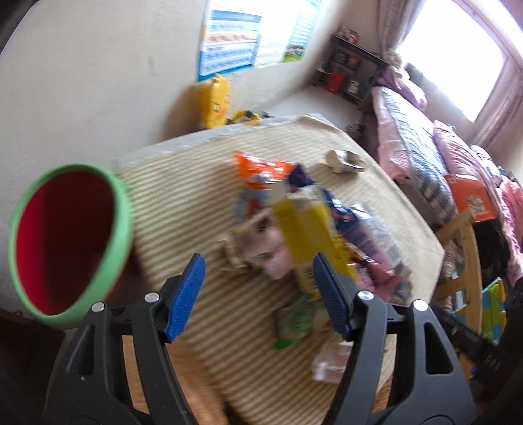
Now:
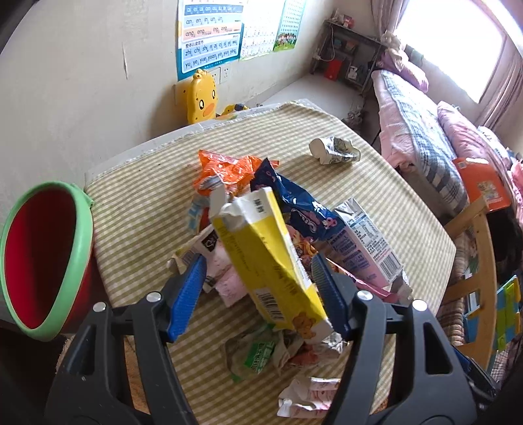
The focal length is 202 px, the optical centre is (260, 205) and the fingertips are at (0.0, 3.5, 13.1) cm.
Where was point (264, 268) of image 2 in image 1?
[315, 244]
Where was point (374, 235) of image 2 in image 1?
[381, 229]
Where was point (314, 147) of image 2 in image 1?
[329, 157]
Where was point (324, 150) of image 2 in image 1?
[337, 161]
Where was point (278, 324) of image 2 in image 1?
[315, 294]
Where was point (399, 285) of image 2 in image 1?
[400, 269]
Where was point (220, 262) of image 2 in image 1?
[271, 242]
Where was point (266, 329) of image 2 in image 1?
[305, 299]
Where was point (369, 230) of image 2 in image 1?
[378, 226]
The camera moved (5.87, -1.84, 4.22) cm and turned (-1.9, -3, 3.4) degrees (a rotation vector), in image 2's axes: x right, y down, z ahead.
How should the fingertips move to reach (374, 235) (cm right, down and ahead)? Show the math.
Match in image 1: (381, 229)
Lens distortion: too large to triangulate
Depth ≈ 20.4 cm
Right of the camera ≈ 13.1 cm
Down from the camera ≈ 3.4 cm
Offset = (right, down, depth) - fingertips = (13.1, 3.4, 20.4) - (0.0, 3.5, 13.1) = (13.1, -0.1, 7.3) cm
Between the fingers? no
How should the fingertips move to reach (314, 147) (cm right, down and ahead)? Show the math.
Match in image 1: (329, 157)
Lens distortion: too large to triangulate
Depth ≈ 32.2 cm
Right of the camera ≈ 9.2 cm
Down from the camera ≈ -9.7 cm
Offset = (right, down, depth) - fingertips = (9.2, -9.7, 32.2) - (0.0, 3.5, 13.1) = (9.2, -13.2, 19.1) cm
Between the fingers? no
